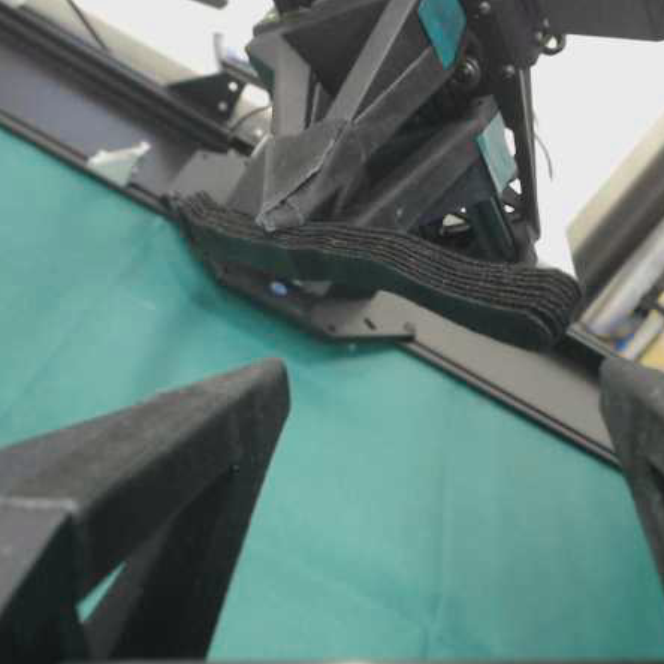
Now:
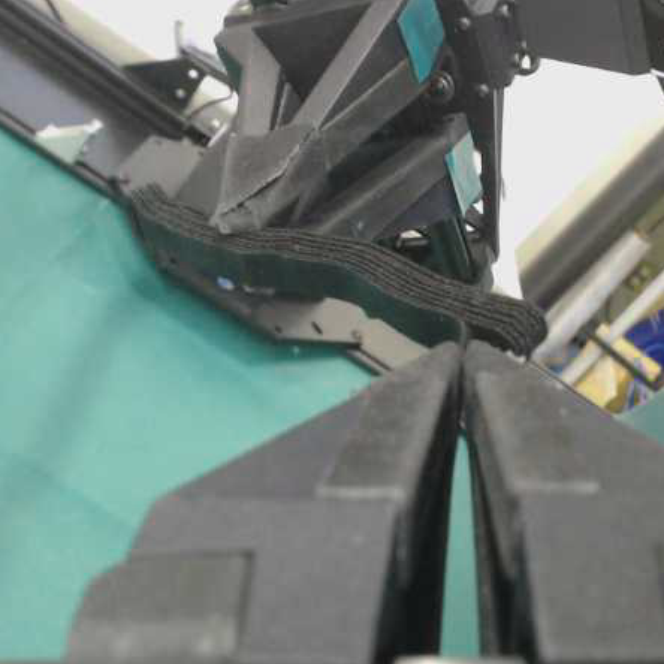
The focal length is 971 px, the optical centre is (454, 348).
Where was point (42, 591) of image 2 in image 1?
hidden
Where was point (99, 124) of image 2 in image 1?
[147, 146]
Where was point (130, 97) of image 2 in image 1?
[176, 116]
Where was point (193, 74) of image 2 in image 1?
[233, 86]
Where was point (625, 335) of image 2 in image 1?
out of view
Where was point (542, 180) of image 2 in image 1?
[591, 153]
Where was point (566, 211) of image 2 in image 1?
[618, 182]
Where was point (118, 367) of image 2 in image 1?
[183, 377]
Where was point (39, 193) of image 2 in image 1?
[96, 217]
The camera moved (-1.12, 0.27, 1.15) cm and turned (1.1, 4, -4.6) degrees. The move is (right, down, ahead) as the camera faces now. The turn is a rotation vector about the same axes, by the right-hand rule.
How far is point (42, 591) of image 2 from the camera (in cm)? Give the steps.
Same point in image 1: hidden, so can't triangulate
Estimated depth ≈ 42.5 cm
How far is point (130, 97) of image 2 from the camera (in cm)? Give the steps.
Same point in image 1: (176, 116)
Lens distortion: small
Without the rotation = (176, 116) rotated by (-1.1, -4, 4.6) degrees = (122, 106)
Disparity in y = 106 - 97 = 9 px, too small to triangulate
Estimated depth ≈ 83.4 cm
